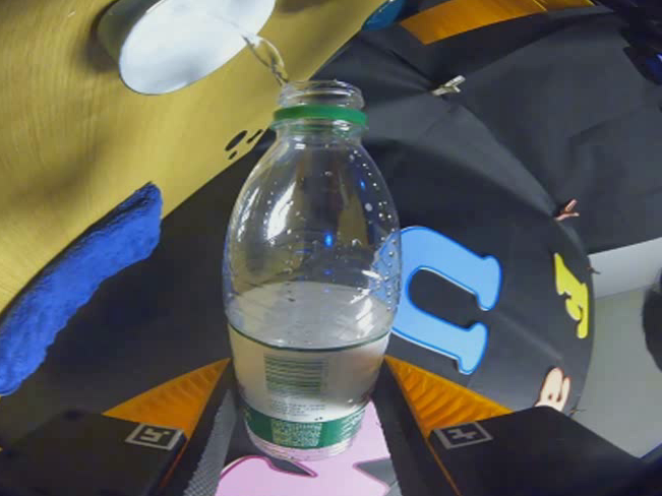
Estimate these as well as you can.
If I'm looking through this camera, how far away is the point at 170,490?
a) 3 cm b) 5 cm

b

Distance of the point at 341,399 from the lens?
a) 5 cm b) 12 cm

b

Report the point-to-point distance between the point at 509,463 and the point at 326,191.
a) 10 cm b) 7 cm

a

